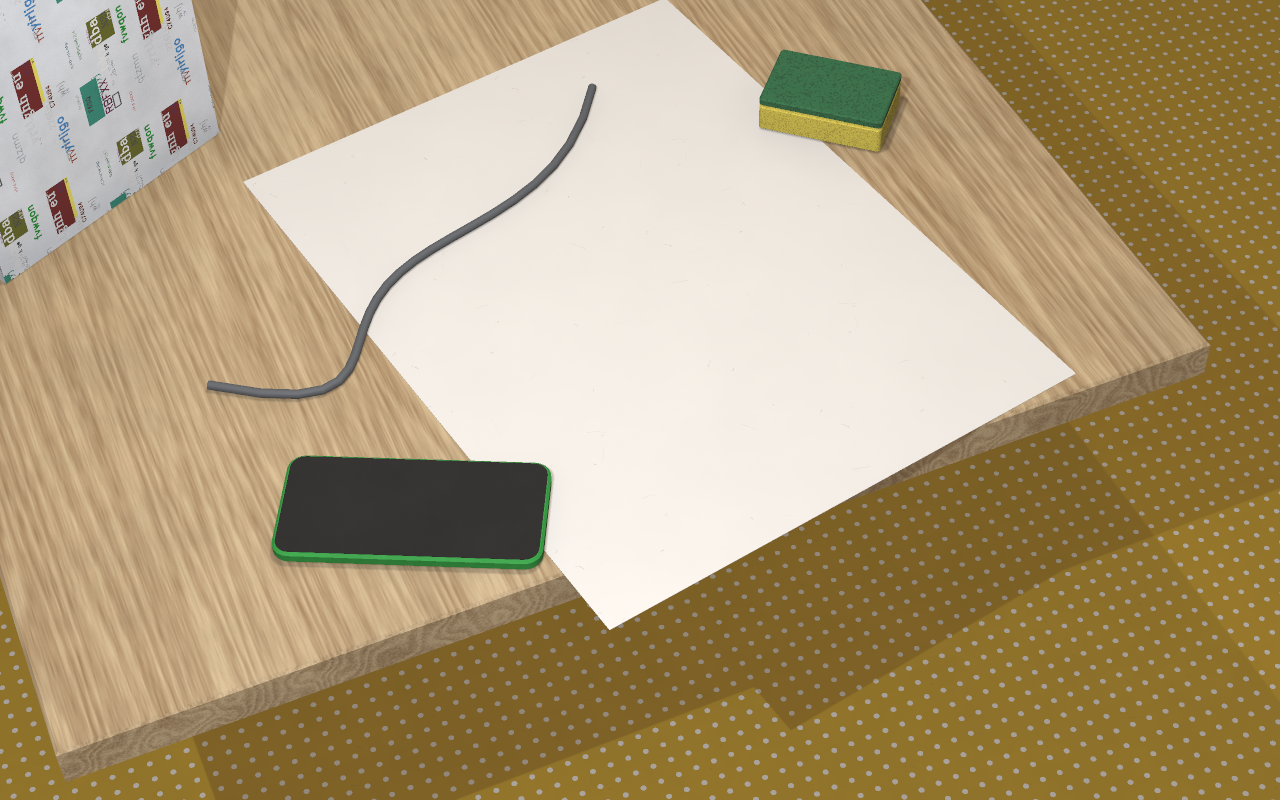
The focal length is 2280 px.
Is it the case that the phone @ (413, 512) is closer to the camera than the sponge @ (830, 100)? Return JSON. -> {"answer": true}
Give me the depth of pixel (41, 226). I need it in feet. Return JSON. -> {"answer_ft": 4.9}
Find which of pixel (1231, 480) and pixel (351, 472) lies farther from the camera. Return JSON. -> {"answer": "pixel (1231, 480)"}
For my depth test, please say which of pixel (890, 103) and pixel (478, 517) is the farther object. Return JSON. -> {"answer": "pixel (890, 103)"}
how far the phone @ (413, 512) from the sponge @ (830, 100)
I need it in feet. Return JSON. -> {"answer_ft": 1.4}
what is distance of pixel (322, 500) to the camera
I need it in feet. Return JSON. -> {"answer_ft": 4.4}
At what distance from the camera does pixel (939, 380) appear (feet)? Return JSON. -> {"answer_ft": 4.6}
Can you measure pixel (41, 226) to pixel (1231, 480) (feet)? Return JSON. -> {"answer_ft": 4.0}
